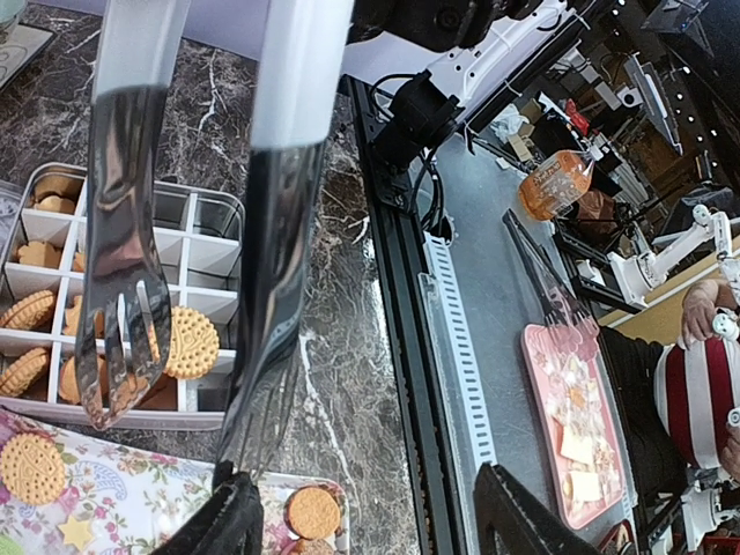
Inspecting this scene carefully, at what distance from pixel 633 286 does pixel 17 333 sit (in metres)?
1.154

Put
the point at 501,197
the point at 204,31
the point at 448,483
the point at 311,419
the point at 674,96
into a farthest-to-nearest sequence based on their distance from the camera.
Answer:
the point at 674,96, the point at 501,197, the point at 204,31, the point at 448,483, the point at 311,419

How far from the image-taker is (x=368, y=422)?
1.140ft

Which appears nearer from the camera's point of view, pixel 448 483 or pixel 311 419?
pixel 311 419

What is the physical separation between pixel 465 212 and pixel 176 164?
44.3 centimetres

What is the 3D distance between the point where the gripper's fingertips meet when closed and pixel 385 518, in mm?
265

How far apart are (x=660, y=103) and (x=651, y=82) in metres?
0.038

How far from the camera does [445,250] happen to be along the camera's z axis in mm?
539

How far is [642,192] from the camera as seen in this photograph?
3.643 m

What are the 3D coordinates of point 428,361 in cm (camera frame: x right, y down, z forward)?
(7.5, 8.9, 42.4)

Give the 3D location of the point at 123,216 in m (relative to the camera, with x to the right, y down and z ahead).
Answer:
(-0.054, -0.014, 0.079)

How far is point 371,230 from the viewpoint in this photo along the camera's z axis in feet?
1.569

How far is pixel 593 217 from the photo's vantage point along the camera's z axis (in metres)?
3.052

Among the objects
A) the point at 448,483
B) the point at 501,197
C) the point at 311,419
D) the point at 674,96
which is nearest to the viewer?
the point at 311,419

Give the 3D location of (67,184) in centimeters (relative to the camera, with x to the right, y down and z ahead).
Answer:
(-23.5, -7.7, 25.4)

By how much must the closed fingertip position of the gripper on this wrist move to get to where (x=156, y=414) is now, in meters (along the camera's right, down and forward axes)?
(-0.123, 0.026, 0.113)

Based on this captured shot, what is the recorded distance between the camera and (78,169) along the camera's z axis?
0.247 m

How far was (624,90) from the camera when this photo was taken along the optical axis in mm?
658

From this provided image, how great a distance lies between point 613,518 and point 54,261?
78.7 centimetres

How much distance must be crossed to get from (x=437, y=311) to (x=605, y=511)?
1.427 feet

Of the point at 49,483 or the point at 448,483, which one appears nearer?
the point at 49,483

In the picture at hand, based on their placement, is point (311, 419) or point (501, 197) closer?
point (311, 419)

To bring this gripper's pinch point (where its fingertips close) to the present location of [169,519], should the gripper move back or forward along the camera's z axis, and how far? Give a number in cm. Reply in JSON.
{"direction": "forward", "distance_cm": 12.4}

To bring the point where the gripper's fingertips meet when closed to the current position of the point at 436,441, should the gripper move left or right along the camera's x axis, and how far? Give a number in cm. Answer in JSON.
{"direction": "right", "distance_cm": 7.6}

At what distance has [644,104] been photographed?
632mm

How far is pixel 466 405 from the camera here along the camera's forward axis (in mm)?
420

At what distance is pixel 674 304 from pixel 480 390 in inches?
87.45
